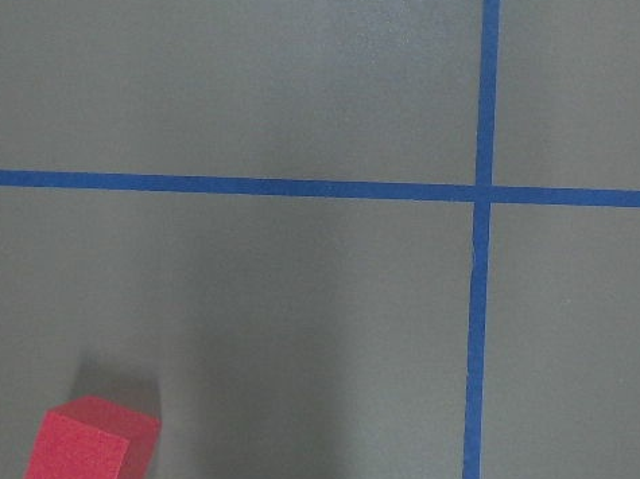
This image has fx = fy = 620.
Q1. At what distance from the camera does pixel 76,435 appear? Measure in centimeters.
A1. Roughly 34cm from the viewpoint.

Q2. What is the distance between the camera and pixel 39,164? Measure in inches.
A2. Roughly 16in.

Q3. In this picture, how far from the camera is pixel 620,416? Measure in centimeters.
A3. It's roughly 36cm from the lens.

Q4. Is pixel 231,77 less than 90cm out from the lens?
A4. yes

